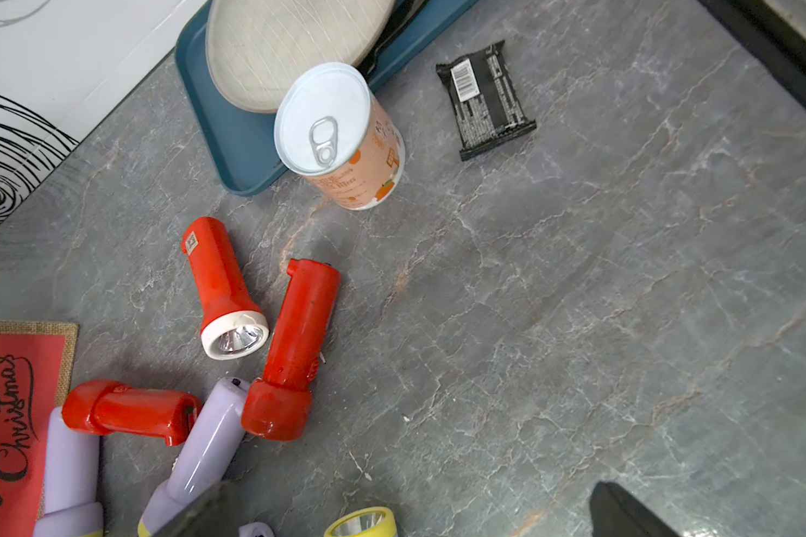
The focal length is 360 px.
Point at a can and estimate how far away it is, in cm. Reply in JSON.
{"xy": [338, 140], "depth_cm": 23.9}
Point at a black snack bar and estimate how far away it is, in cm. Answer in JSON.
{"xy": [487, 107], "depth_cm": 25.7}
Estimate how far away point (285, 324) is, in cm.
26.6
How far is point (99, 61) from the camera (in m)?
0.43
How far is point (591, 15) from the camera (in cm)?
25.3
